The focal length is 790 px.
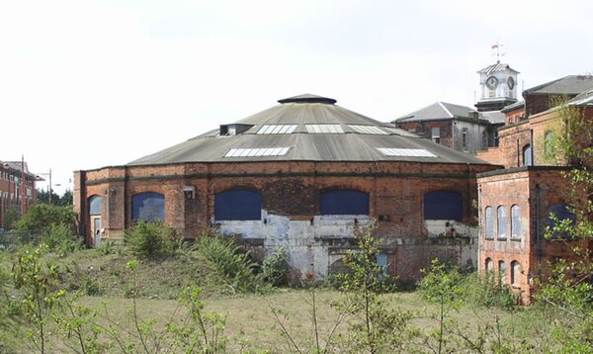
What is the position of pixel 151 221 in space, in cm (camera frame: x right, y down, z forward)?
(-654, 199, 3550)

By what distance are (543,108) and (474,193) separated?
8177 mm

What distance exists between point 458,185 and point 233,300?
12.0 metres

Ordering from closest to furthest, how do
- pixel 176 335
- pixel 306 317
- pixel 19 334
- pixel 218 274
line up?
pixel 176 335, pixel 19 334, pixel 306 317, pixel 218 274

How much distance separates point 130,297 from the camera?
28.0m

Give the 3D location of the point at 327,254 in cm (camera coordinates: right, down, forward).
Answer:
(129, 322, 3262)

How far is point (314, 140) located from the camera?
36531 mm

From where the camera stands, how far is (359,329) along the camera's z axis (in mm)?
11094

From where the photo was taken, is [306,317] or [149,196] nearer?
[306,317]

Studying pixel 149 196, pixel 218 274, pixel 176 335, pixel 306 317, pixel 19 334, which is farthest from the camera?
pixel 149 196

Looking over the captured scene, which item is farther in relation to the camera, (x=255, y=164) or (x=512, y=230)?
(x=255, y=164)

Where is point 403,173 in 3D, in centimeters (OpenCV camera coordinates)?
(454, -15, 3328)

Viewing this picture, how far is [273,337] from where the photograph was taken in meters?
20.6

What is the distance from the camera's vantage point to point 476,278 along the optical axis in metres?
28.7

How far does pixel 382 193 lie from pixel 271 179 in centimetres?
473

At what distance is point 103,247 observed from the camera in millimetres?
34406

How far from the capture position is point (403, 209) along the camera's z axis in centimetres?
3312

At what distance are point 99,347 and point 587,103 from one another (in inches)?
945

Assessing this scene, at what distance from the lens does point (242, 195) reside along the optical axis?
110 ft

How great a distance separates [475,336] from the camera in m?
20.2

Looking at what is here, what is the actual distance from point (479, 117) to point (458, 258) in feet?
89.9

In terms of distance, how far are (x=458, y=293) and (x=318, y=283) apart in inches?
870

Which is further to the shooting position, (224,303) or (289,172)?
(289,172)
